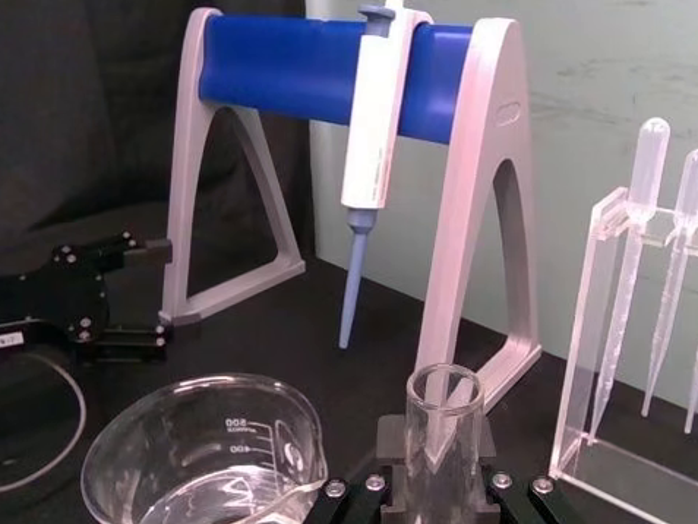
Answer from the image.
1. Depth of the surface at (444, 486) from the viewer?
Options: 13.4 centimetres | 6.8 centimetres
13.4 centimetres
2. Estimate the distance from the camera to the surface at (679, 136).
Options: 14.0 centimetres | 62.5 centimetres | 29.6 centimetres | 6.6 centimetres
62.5 centimetres
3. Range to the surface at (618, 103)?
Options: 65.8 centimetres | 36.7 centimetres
65.8 centimetres
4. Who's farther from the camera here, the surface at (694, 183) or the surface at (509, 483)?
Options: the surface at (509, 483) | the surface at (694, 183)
the surface at (694, 183)
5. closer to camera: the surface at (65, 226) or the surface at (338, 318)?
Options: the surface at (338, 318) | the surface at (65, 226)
the surface at (338, 318)
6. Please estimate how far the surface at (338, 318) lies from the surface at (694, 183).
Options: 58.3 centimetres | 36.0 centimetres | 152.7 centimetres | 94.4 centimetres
36.0 centimetres
